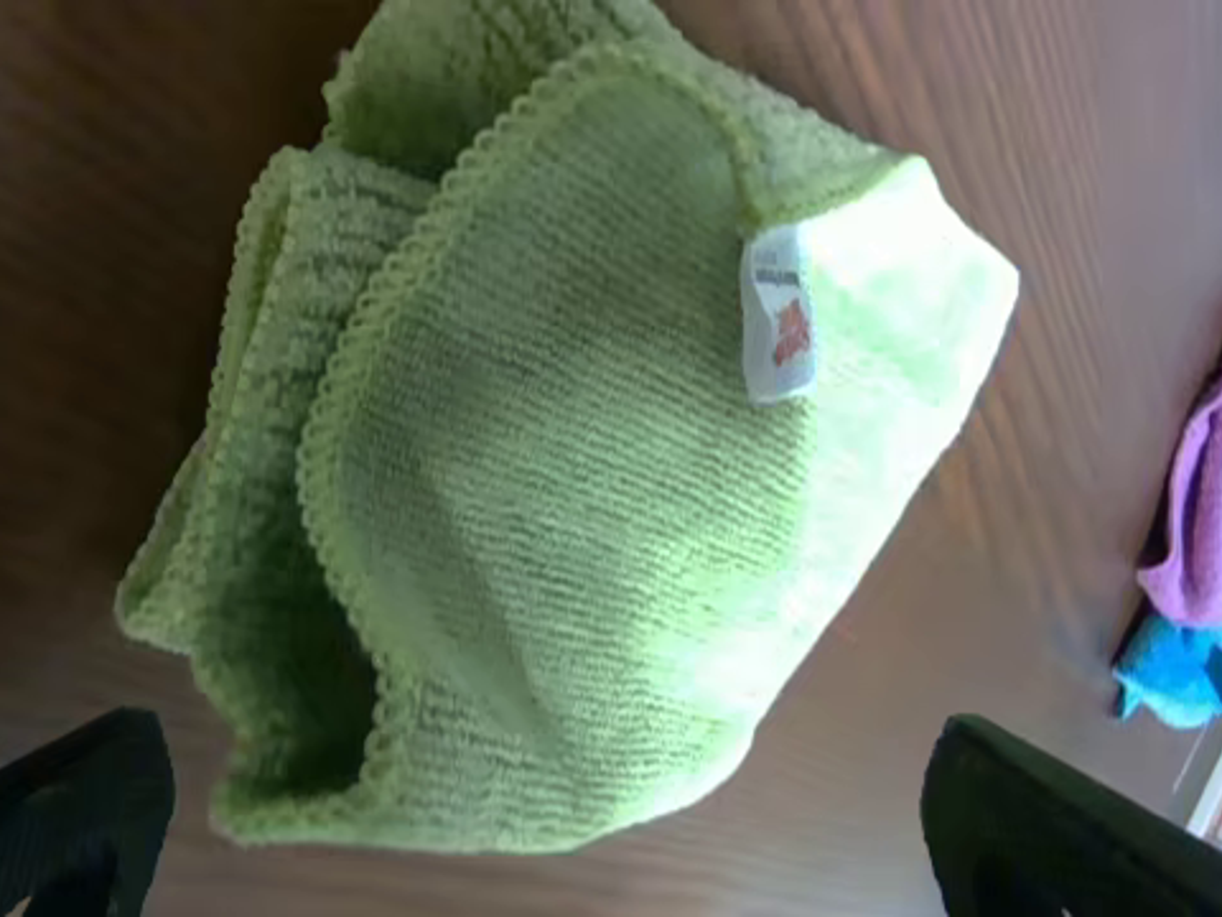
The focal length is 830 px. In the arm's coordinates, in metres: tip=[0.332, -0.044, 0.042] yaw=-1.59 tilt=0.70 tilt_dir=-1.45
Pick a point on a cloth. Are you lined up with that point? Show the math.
Cloth: at (495, 599)
Going straight down, the gripper lands at: (496, 724)
Gap right in the image ~ 0.010 m
Gap up in the image ~ 0.007 m
Image right, in the arm's axes = (cos(yaw), sin(yaw)) = (cos(-1.59), sin(-1.59)) = (-0.019, -1.000)
Image up, in the arm's axes = (-sin(yaw), cos(yaw)) = (1.000, -0.019)
Move = gap right * image right + gap up * image up = 0.010 * (-0.019, -1.000) + 0.007 * (1.000, -0.019) = (0.007, -0.010) m
New position = tip + move = (0.332, -0.044) + (0.007, -0.010) = (0.339, -0.054) m
Length of the move = sqrt(0.007**2 + (-0.010)**2) = 0.012 m
Lined up (within 0.02 m)? 0.012 < 0.02, so yes
